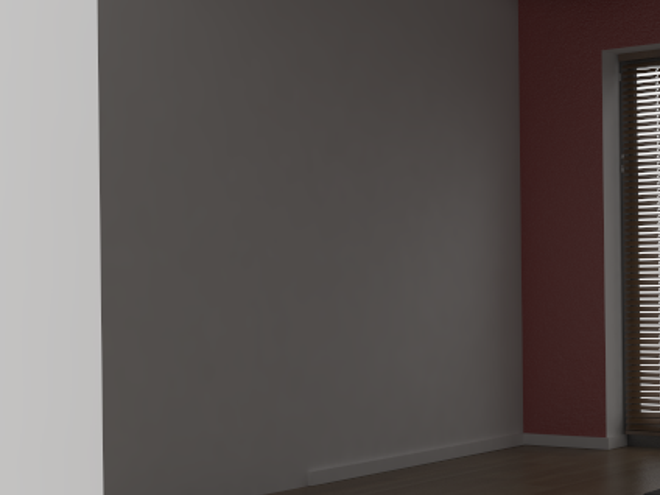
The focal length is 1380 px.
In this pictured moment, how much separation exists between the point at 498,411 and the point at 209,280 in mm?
2360

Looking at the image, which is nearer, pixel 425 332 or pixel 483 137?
pixel 425 332

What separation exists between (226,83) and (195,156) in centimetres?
36

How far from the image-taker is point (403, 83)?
6667mm

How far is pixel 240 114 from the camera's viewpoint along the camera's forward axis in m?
5.71

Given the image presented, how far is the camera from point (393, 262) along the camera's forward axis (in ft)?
21.5

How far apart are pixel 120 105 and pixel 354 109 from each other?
4.82 ft

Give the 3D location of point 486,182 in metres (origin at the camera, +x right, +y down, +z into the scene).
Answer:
(0.82, -0.34, 7.26)

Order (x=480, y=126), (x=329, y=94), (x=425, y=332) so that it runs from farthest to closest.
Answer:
(x=480, y=126) > (x=425, y=332) > (x=329, y=94)

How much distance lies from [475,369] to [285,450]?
1.58m

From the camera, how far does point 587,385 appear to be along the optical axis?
727cm

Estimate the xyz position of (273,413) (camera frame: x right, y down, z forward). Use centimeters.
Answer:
(-24, 70, 581)

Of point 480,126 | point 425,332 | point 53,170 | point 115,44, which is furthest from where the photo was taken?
point 480,126

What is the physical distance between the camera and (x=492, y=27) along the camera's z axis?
24.1 ft

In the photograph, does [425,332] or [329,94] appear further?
[425,332]

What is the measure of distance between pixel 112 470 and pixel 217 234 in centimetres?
106

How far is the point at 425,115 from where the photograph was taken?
681 centimetres

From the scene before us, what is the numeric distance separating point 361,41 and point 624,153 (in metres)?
1.77

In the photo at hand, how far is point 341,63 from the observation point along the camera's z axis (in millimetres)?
6273

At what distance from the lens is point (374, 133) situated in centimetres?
646

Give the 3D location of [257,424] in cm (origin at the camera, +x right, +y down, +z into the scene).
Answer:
(-30, 74, 573)

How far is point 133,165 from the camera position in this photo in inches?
205
